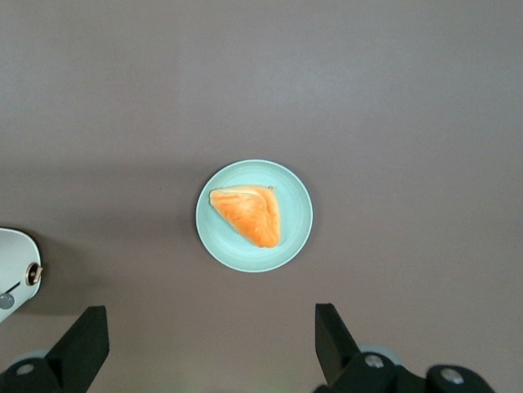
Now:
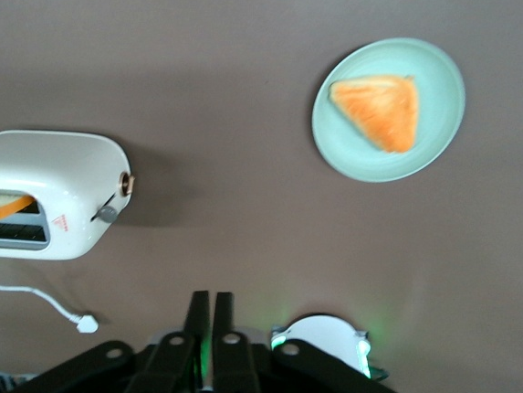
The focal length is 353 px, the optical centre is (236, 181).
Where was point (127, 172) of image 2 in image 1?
[37, 263]
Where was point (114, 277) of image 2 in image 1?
hidden
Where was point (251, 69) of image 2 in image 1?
[147, 179]
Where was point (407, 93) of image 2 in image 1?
[266, 200]
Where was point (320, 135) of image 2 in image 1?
[204, 232]
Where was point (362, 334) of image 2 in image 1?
out of view
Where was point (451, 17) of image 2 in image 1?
[296, 145]
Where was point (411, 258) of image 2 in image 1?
[295, 342]
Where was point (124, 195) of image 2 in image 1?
[30, 284]
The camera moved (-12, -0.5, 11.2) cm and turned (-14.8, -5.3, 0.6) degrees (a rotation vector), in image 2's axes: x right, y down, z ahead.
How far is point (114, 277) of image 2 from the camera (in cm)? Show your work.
Match in image 1: hidden, so can't triangulate
Depth: about 66.7 cm
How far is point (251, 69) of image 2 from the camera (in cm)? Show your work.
Match in image 1: (147, 179)
Lens distortion: small
Corrected for the turn = (147, 179) rotated by (14.8, 5.3, -0.6) degrees = (178, 87)
Disparity in x = 178 - 251 = -73 px
Pixels from centre = 178 - 236 = -58 px
Depth = (focal length * move right - pixels from centre * move ahead) / disparity = (353 * (-12) - (-58) * 11.2) / (-73) = (-4236 - (-649.6)) / (-73) = -3586.4 / (-73) = 49.1 cm
